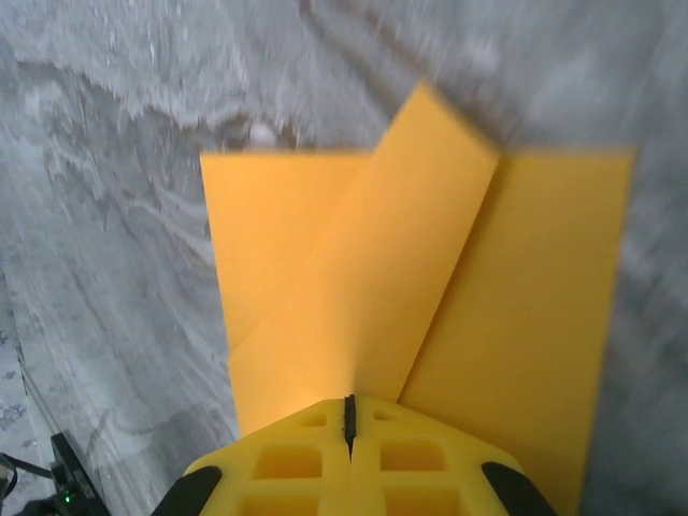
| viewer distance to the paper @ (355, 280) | 93 mm. |
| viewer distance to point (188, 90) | 120 mm. |
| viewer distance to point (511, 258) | 71 mm. |
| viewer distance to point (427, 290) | 82 mm. |
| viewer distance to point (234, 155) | 109 mm. |
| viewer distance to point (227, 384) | 141 mm. |
